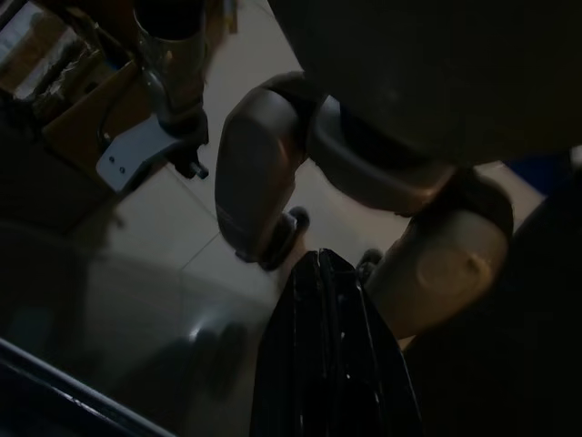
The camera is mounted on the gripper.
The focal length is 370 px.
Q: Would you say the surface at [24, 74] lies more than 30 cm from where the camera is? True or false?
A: True.
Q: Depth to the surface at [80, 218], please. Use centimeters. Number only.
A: 91.8
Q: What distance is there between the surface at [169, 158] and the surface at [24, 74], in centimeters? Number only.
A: 40.0
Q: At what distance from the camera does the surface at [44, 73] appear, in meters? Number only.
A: 0.679
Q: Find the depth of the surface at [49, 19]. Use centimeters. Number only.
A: 65.8
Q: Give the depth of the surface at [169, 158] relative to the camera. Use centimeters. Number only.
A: 51.7
